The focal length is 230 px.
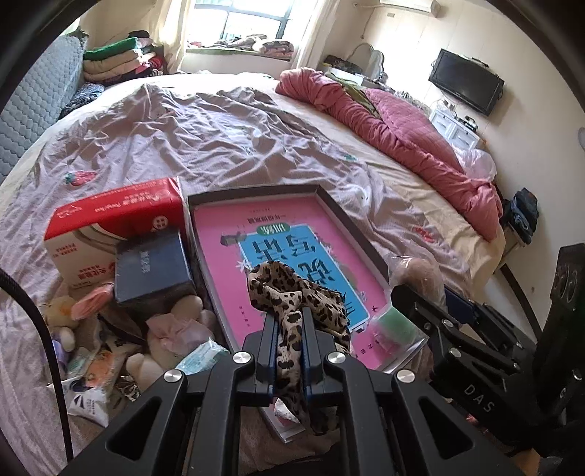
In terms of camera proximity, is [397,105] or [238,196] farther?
[397,105]

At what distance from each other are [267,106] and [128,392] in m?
0.793

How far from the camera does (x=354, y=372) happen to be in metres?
0.071

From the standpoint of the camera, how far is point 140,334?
18.2 centimetres

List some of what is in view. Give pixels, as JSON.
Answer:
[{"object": "leopard scarf", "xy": [293, 289]}]

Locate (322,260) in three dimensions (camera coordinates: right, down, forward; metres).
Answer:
(0.043, 0.005, 0.303)

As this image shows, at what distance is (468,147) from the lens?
1.309m

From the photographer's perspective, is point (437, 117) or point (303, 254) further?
point (437, 117)

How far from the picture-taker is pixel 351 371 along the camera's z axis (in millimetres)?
71

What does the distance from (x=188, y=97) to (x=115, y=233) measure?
0.710 m

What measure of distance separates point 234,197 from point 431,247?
376 mm

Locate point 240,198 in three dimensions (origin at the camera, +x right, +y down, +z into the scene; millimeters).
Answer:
(-75, -87, 323)

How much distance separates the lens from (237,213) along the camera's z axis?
31.2cm

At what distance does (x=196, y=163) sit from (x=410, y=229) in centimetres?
46.2

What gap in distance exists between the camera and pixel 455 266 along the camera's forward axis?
37.3cm

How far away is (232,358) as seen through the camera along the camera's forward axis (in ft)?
0.258

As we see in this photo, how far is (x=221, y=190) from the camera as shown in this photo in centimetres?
29.9

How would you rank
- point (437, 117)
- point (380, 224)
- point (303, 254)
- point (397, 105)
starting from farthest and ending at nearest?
point (437, 117) → point (397, 105) → point (380, 224) → point (303, 254)
